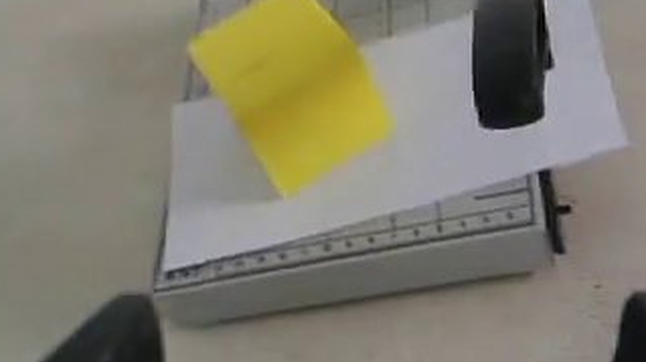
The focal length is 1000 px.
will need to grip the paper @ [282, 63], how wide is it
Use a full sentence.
The real-world width of the paper @ [282, 63] is close to 59 millimetres.
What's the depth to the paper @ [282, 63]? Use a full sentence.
Measured from the camera, the paper @ [282, 63] is 423 millimetres away.
